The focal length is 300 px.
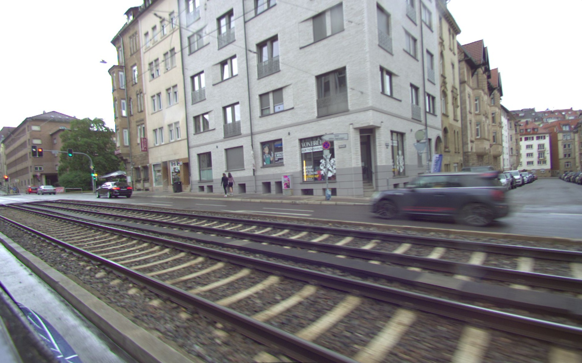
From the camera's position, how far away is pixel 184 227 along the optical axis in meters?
9.16

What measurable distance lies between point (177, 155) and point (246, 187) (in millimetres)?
10759

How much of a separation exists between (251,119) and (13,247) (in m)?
16.9

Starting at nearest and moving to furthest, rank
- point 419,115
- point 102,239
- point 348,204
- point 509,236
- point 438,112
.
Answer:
point 509,236 → point 102,239 → point 348,204 → point 419,115 → point 438,112

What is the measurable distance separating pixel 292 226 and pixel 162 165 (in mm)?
27394

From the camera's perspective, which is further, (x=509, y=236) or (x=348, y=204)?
(x=348, y=204)

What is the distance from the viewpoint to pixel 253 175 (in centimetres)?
2270

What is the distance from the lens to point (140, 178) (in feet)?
121

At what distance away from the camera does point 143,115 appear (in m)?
34.3

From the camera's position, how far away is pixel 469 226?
765 centimetres

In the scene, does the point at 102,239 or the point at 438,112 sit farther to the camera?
the point at 438,112

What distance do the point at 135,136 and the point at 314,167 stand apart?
85.9ft

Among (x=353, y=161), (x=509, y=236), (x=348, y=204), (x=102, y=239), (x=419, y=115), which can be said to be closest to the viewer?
(x=509, y=236)

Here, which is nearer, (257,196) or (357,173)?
(357,173)

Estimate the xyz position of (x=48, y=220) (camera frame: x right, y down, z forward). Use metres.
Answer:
(-10.74, 1.77, 13.64)

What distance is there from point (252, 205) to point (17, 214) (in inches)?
575

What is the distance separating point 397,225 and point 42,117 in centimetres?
10007

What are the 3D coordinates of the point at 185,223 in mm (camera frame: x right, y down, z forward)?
(-3654, 1511, 10923)

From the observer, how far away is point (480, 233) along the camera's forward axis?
612cm

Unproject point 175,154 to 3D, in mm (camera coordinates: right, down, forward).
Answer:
(-11146, -2541, 30236)

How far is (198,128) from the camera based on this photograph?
1104 inches

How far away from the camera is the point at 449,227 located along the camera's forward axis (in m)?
7.58

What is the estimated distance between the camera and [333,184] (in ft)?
59.3
